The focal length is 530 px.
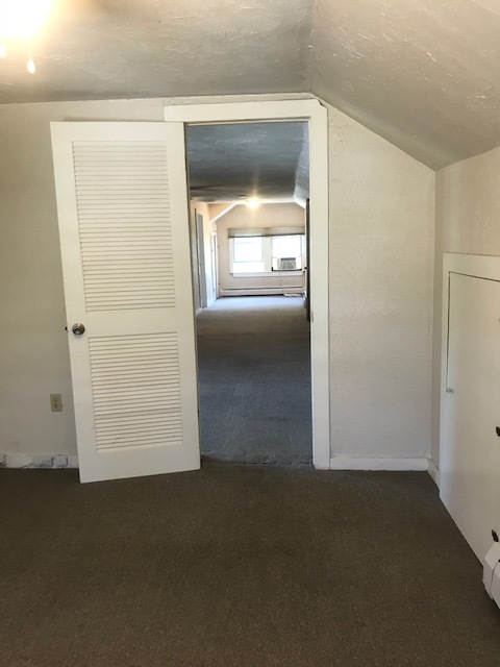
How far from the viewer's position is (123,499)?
9.00 ft

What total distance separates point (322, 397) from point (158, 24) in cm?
198

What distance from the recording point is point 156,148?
2.78 m

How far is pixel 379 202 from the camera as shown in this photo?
2803 mm

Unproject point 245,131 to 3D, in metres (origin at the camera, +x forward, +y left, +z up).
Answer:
(3.56, 0.03, 1.36)

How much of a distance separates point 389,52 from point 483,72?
35 cm

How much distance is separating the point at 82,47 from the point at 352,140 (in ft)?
4.61

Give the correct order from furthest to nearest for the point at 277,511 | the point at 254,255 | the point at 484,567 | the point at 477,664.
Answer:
the point at 254,255, the point at 277,511, the point at 484,567, the point at 477,664

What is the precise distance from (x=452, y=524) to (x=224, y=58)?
7.39 ft

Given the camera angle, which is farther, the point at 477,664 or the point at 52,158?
the point at 52,158

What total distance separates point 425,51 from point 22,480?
2.87 metres

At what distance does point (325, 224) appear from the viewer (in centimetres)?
283

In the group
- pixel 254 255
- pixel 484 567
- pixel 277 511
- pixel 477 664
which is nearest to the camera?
pixel 477 664

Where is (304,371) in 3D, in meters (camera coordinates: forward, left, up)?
(5.16, -0.53, -0.37)

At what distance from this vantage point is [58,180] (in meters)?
2.72

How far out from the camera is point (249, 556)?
222 cm

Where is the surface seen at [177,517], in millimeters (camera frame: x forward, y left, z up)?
(2555, 350, -889)

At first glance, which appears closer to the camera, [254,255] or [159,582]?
[159,582]

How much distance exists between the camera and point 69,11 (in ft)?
5.43

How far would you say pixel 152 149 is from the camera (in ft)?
9.11

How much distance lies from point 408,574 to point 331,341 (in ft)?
4.15

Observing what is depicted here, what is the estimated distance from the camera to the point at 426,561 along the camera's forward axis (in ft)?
7.05

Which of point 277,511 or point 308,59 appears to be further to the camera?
point 277,511
